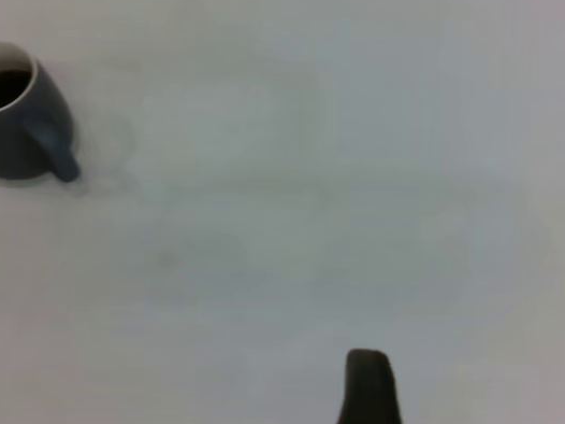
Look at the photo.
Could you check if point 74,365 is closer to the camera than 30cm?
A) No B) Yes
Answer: A
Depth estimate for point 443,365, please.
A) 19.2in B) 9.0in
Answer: A
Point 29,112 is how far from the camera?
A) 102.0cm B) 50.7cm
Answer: B
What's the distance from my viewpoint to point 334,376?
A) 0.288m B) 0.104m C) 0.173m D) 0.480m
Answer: D
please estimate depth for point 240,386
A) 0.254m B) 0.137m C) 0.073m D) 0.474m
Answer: D
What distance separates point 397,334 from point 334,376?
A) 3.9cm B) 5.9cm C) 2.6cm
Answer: B
